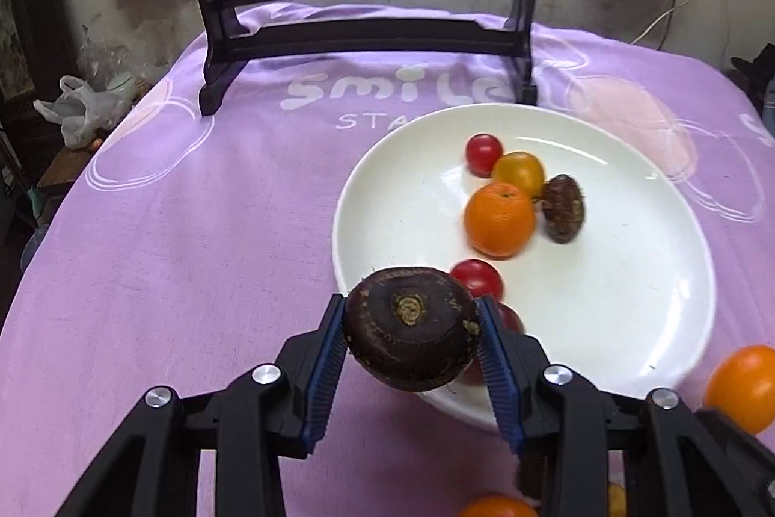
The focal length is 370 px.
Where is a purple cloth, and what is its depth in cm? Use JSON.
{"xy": [176, 239], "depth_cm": 23.2}
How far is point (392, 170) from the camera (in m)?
0.258
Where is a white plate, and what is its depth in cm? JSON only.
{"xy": [627, 300], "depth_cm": 20.7}
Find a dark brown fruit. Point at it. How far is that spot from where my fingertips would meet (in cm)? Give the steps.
Where the fingertips would meet: pixel (409, 310), depth: about 13.1 cm
Dark brown fruit: pixel (412, 328), depth: about 10.1 cm
Forward = object depth - fingertip depth = 10.1 - 13.1 = -3.0 cm
Right of the fingertips: about 0.1 cm
Down from the fingertips: about -0.3 cm
Straight-line distance = sqrt(forward^2 + right^2 + down^2) = sqrt((-3.0)^2 + 0.1^2 + (-0.3)^2) = 3.0 cm
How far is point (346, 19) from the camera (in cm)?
35.8
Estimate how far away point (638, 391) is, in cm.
15.3
